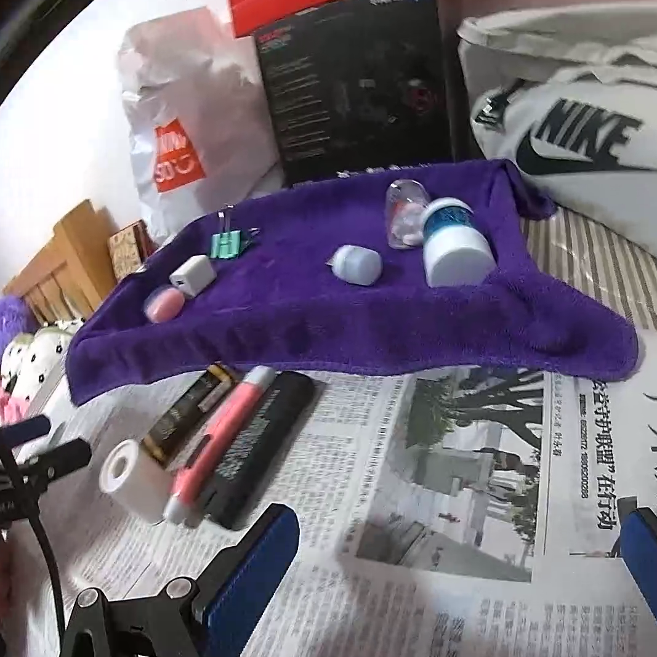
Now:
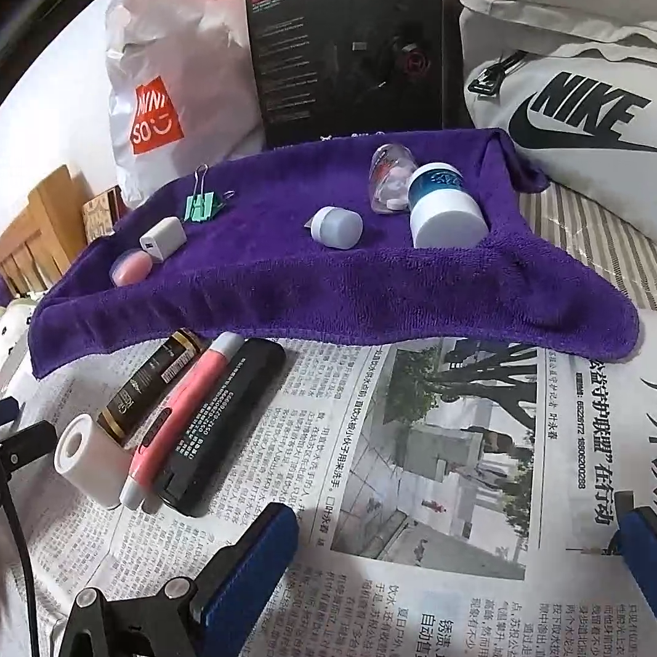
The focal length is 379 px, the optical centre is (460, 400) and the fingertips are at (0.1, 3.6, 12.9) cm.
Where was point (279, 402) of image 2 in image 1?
[311, 429]
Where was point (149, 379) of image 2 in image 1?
[188, 408]
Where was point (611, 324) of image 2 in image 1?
[611, 346]
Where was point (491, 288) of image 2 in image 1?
[498, 320]
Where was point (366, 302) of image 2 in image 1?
[386, 336]
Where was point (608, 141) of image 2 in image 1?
[607, 165]
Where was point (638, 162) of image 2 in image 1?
[637, 183]
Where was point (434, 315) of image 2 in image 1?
[448, 346]
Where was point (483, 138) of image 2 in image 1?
[491, 169]
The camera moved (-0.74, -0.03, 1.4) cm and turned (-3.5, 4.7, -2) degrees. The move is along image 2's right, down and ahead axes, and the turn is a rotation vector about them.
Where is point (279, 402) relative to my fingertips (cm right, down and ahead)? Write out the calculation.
Same point in image 1: (311, 429)
Lens distortion: too large to triangulate
Depth by eye ≈ 13.8 cm
Right of the camera ≈ -7.2 cm
Down from the camera ≈ 0.1 cm
Offset = (right, down, depth) - fingertips = (-7.2, 0.1, 13.8) - (0.1, 3.6, 12.9) = (-7.3, -3.5, 0.9) cm
Between the fingers? no
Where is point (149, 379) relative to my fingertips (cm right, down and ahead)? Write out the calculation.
Same point in image 1: (188, 408)
Lens distortion: too large to triangulate
Depth by eye ≈ 13.5 cm
Right of the camera ≈ -14.8 cm
Down from the camera ≈ -1.0 cm
Offset = (right, down, depth) - fingertips = (-14.8, -1.0, 13.5) - (0.1, 3.6, 12.9) = (-14.9, -4.6, 0.6) cm
Between the fingers? no
